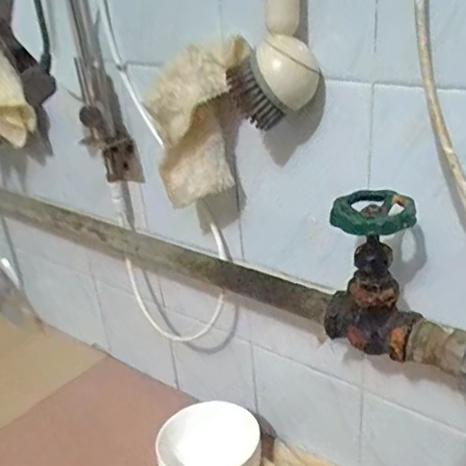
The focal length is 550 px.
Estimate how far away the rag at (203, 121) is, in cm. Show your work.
Edge pixels: (199, 44), (181, 208)
Actual size ≈ 14.3 cm
Size in the image = √((199 - 181)² + (208 - 44)²) = 165 px
Depth = focal length × actual size / size in the image = 550 × 14.3 / 165 = 47.7 cm
